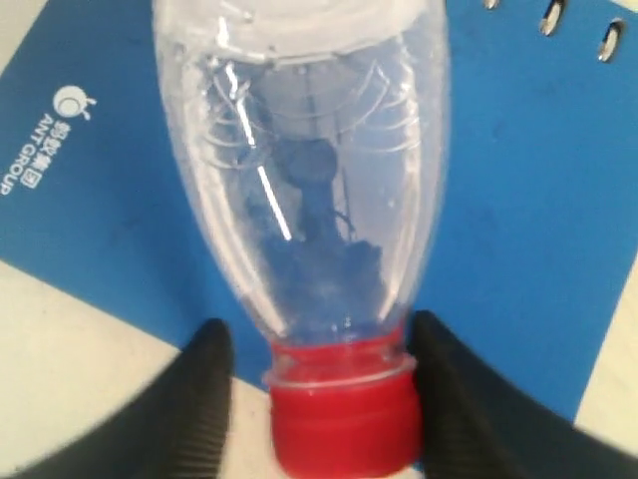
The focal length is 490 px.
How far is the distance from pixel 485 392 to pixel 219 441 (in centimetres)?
5.4

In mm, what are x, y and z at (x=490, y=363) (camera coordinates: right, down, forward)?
(49, 41, 140)

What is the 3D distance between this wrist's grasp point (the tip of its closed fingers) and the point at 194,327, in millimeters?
41

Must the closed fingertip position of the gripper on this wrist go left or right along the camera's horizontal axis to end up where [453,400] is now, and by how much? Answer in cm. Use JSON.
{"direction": "right", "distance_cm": 2.1}

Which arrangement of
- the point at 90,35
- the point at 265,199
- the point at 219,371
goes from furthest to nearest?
the point at 90,35 → the point at 265,199 → the point at 219,371

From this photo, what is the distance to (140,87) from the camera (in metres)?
0.149

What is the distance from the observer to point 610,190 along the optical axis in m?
0.148

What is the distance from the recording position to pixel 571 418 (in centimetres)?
13.8

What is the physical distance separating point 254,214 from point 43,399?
3.27 inches

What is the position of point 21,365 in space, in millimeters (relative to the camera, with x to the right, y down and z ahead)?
(-85, 42, 142)

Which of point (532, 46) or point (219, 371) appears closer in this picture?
point (219, 371)

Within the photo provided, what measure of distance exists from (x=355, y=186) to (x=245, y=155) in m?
0.029

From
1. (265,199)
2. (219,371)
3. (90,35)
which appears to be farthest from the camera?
(90,35)

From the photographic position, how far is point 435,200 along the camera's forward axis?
0.473 feet

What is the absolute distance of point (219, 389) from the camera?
0.323ft

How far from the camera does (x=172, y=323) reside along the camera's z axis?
0.456ft

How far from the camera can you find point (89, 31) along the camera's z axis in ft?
0.494

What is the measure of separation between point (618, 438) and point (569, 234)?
6.4 cm

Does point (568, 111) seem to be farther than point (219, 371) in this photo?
Yes

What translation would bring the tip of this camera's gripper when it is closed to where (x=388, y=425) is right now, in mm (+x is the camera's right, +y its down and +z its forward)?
(12, 6, -26)

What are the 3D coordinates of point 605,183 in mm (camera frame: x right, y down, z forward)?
(86, -11, 149)

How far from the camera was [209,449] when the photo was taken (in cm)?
9.3

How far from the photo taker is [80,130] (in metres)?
0.145

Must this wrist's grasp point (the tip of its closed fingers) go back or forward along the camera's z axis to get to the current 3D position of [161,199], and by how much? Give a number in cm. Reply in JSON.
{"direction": "forward", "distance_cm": 2.4}

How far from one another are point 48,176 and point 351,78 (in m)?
0.091

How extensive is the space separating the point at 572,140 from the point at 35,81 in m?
0.162
